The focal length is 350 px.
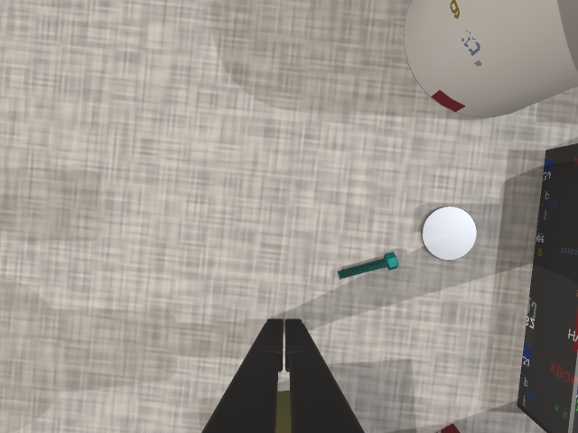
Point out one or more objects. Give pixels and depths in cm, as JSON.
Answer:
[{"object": "coin", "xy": [448, 233], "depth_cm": 14.4}, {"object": "bolt", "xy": [370, 266], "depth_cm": 14.3}]

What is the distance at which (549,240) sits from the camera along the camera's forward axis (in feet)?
0.452

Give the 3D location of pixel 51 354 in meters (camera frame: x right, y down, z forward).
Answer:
(-0.102, 0.059, 0.149)

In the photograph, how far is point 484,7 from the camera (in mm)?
90

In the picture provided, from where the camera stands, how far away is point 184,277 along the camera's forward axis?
0.485 feet

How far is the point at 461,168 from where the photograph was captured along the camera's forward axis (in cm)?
14.6

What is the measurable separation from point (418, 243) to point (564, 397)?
0.073 m

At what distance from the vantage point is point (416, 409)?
14.9cm

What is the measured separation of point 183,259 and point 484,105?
0.131 m

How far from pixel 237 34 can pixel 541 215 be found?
14.7 centimetres

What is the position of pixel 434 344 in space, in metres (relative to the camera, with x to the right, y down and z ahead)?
(0.062, 0.055, 0.148)

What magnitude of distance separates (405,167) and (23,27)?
17.0 cm

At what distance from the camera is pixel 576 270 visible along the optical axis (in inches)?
4.87

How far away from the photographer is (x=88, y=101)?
5.72 inches

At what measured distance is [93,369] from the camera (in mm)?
149
